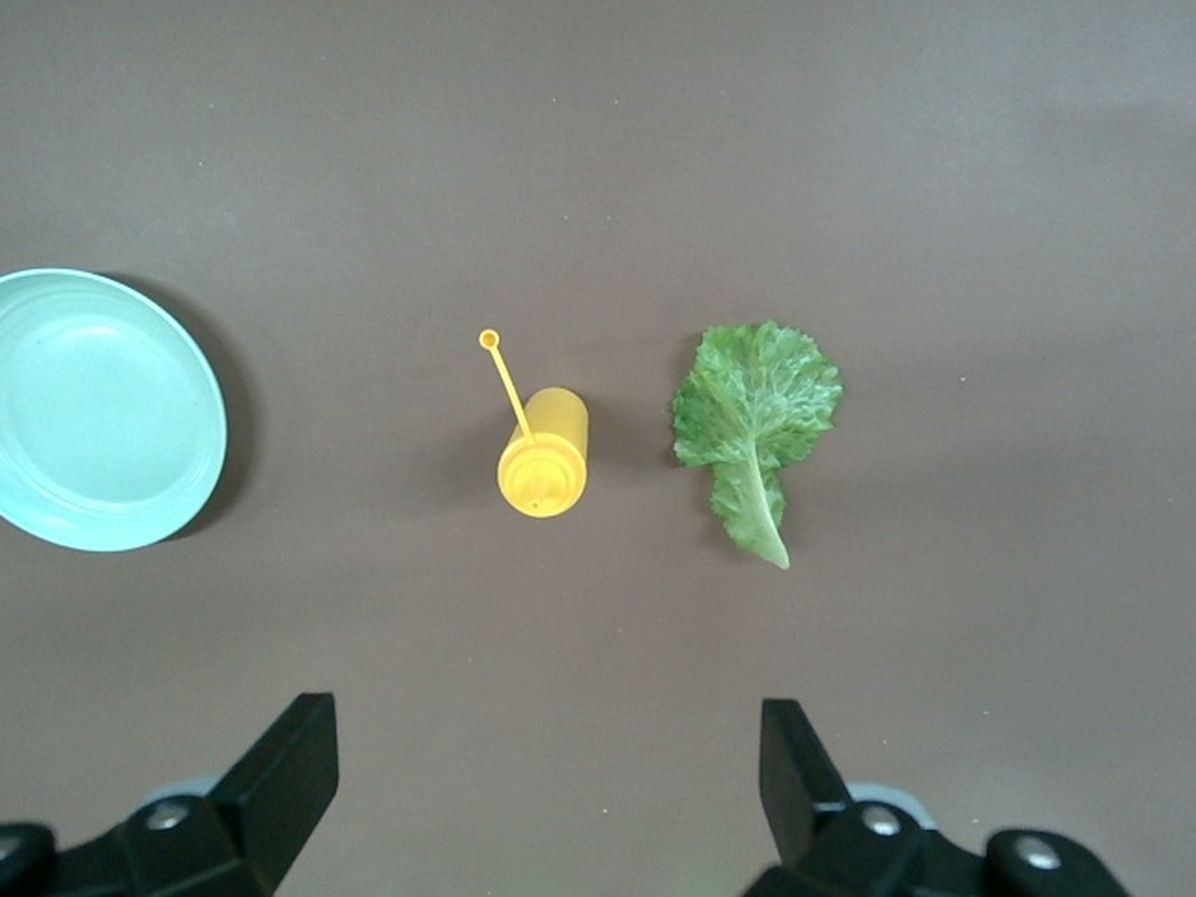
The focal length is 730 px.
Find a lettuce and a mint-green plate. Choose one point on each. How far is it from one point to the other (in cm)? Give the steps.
Lettuce: pixel (754, 406), depth ≈ 50.1 cm
Mint-green plate: pixel (114, 428), depth ≈ 51.6 cm
Offset in the image plane ≈ 45.6 cm
Depth offset = 51.6 − 50.1 = 1.5 cm
Straight-line distance = √(offset in the image plane² + depth offset²) = √(45.6² + 1.5²) = 45.6 cm
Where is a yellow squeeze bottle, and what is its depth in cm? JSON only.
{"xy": [542, 466], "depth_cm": 37.2}
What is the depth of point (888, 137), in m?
0.476
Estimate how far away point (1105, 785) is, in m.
0.608
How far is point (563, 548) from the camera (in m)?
0.549
